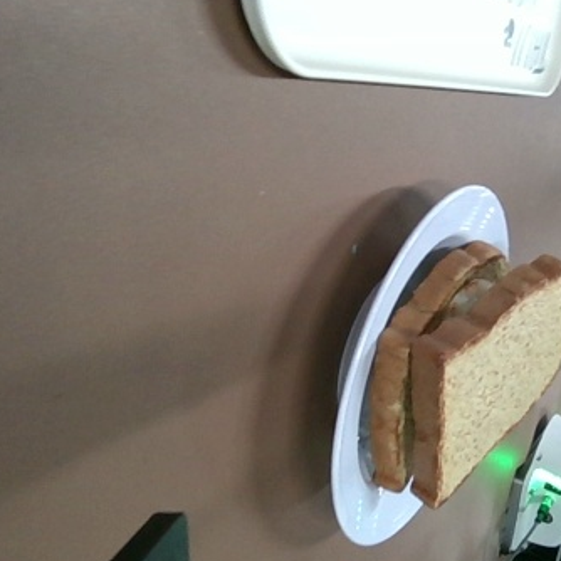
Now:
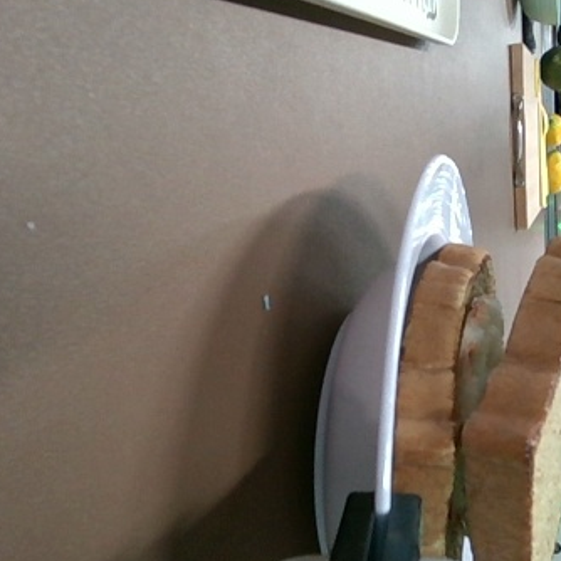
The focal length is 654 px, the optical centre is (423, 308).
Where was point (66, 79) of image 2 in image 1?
[290, 131]
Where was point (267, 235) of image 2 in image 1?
[364, 212]
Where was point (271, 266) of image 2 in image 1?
[362, 229]
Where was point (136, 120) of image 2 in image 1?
[314, 148]
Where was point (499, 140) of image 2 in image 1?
out of view
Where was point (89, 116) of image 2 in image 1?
[295, 147]
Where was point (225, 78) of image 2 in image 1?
[364, 126]
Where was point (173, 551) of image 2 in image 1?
[274, 354]
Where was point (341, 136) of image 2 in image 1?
[431, 158]
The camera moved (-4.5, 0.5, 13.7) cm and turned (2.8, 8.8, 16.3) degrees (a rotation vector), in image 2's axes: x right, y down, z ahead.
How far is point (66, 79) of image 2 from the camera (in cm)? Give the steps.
Match in image 1: (290, 131)
Lens distortion: small
With the camera's turn undone = (290, 131) rotated by (-2.8, -8.8, -16.3) degrees = (142, 217)
Parallax in y = 217 - 79 = 138 px
Pixels from centre = 217 - 308 = -91 px
Depth = (focal length × move down - pixels from centre × move ahead) / parallax = (654 × 0.5 - (-91) × 13.7) / 138 = (327 - (-1246.7)) / 138 = 1573.7 / 138 = 11.4 cm
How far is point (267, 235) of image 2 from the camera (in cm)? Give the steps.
Match in image 1: (364, 212)
Lens distortion: small
With the camera's turn undone = (364, 212) rotated by (-2.8, -8.8, -16.3) degrees = (241, 277)
Parallax in y = 277 - 235 = 42 px
Pixels from centre = 277 - 308 = -31 px
Depth = (focal length × move down - pixels from centre × move ahead) / parallax = (654 × 0.5 - (-31) × 13.7) / 42 = (327 - (-424.7)) / 42 = 751.7 / 42 = 17.9 cm
